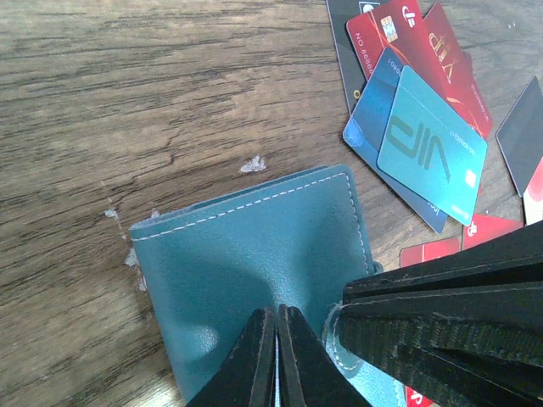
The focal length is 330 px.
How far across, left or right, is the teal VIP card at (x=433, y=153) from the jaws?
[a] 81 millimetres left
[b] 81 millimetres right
b
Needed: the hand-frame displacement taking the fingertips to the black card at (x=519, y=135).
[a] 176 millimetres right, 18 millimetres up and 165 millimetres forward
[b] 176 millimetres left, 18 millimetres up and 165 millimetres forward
a
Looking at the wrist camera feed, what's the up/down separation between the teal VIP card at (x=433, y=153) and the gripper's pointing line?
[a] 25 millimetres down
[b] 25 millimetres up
b
